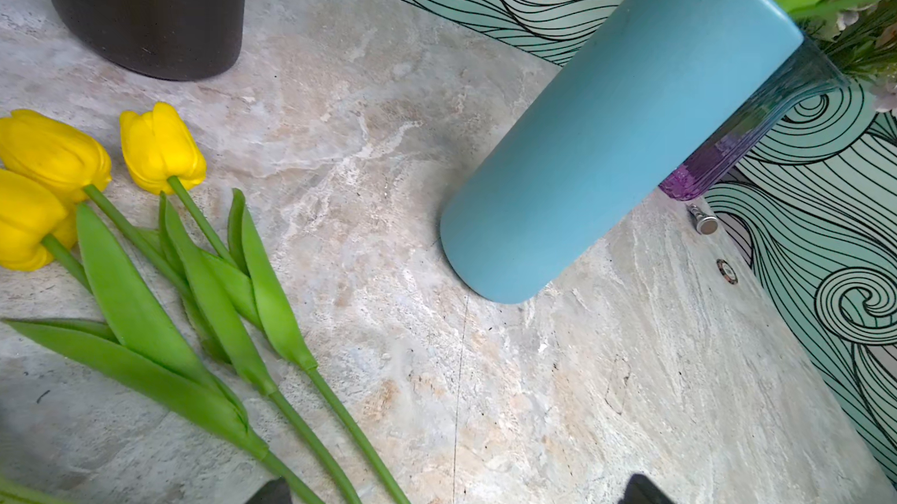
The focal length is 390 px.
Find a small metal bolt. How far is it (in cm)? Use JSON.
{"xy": [704, 221], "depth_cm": 60.0}
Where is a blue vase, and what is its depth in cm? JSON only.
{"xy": [697, 36], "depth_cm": 17.0}
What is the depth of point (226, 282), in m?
0.204
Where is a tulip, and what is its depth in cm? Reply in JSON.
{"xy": [41, 147], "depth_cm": 17.5}
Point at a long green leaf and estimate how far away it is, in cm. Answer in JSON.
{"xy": [180, 395], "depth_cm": 16.9}
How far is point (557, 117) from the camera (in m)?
0.221
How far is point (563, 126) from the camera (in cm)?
21.8
